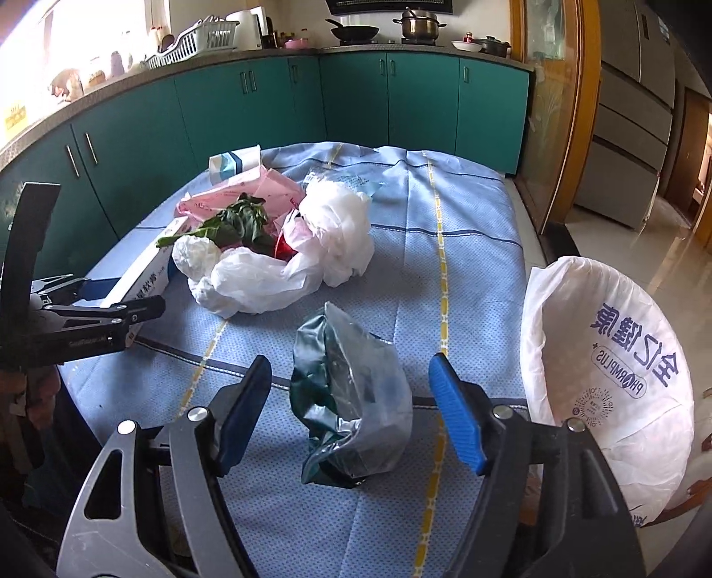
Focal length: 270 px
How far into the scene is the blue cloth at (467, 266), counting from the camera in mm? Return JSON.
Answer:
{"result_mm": 217}
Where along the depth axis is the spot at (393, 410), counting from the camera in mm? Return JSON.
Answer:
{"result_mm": 102}
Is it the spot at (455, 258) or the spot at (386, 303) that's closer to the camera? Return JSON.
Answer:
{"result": "spot at (386, 303)"}
